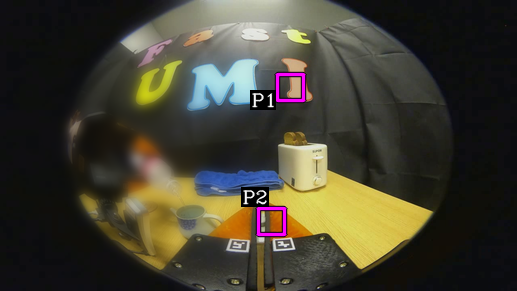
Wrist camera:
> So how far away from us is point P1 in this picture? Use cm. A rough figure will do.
61
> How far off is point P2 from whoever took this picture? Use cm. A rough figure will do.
10
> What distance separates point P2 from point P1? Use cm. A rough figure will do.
69
